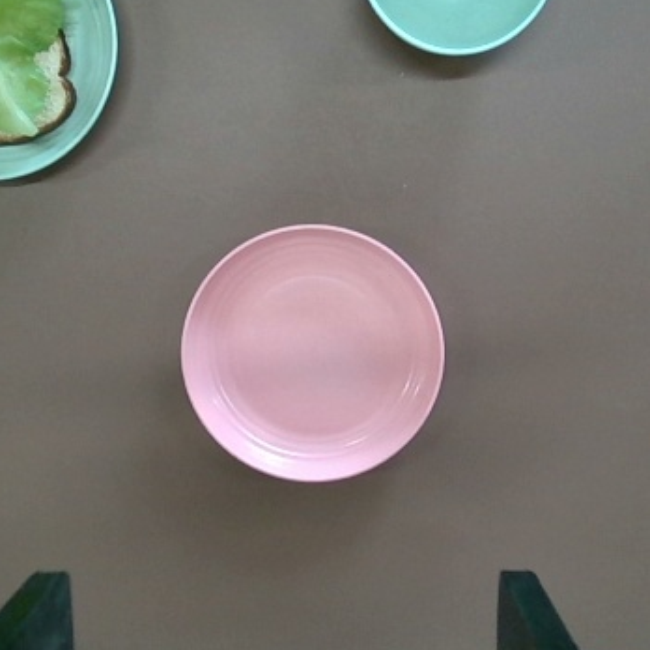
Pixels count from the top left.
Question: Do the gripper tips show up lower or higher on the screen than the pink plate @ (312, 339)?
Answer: Lower.

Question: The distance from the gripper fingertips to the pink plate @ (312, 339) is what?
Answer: 406 mm.

